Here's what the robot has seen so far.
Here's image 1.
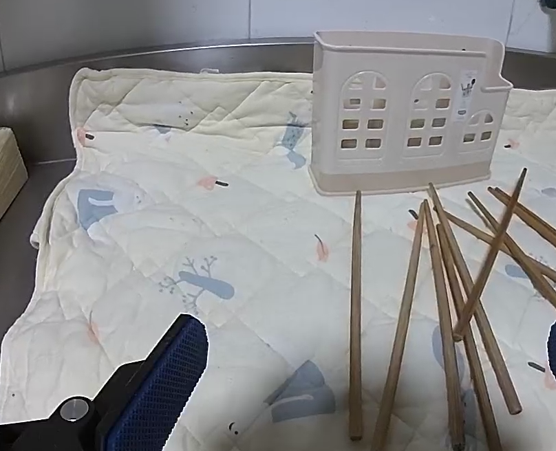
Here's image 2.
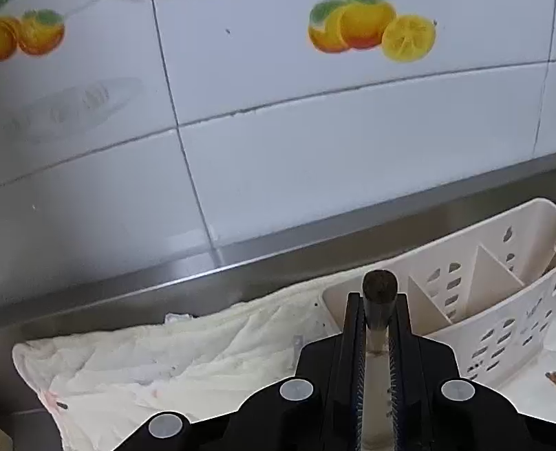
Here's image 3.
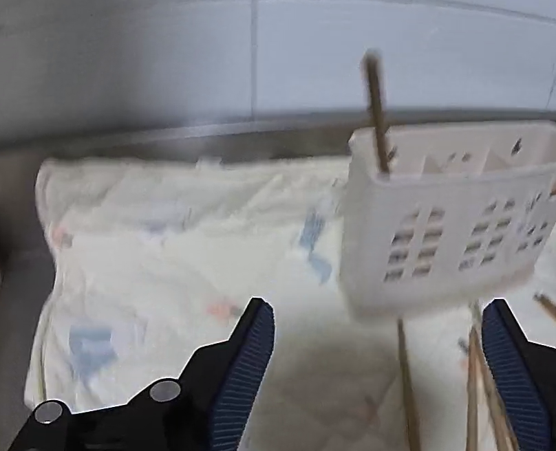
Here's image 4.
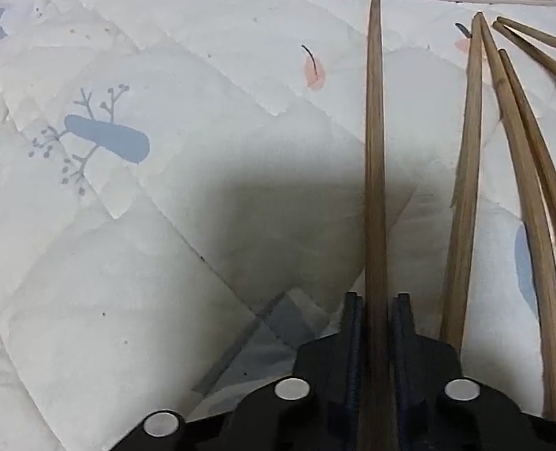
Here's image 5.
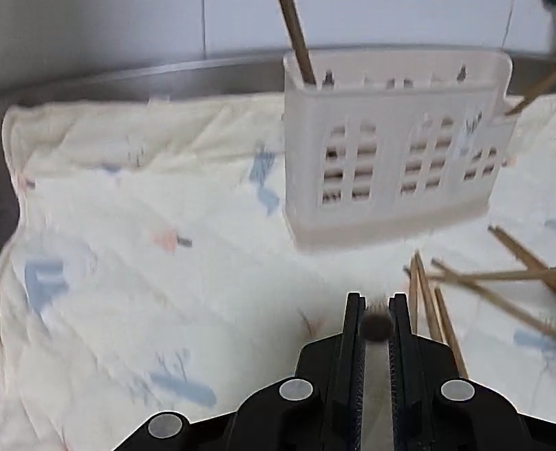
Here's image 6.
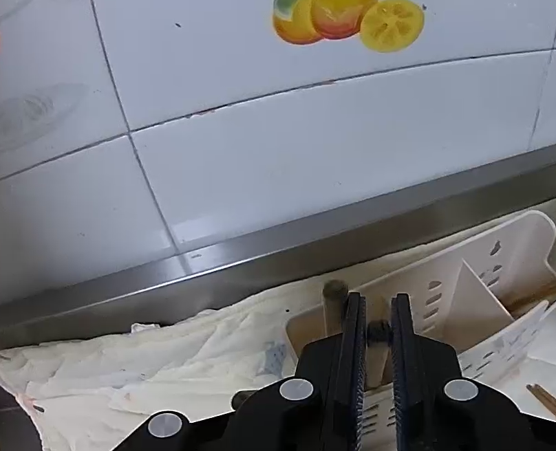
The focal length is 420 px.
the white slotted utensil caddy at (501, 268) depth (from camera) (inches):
11.5
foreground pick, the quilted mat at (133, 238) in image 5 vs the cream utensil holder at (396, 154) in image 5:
cream utensil holder
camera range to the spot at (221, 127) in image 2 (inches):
11.5
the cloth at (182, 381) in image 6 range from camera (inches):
13.6
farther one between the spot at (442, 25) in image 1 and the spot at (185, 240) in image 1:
spot at (442, 25) in image 1
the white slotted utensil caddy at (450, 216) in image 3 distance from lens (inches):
10.5
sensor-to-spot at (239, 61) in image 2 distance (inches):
10.5
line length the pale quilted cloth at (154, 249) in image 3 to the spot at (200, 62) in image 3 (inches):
6.7
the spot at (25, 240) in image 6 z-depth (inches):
11.0
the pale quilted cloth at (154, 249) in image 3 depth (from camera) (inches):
15.0
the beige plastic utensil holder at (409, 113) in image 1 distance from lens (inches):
13.7
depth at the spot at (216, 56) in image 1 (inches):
17.1
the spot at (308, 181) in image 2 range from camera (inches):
13.2
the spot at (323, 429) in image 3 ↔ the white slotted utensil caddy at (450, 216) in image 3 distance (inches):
6.7
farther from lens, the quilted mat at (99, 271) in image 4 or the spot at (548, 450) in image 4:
quilted mat at (99, 271) in image 4
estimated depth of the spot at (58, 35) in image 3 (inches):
12.0
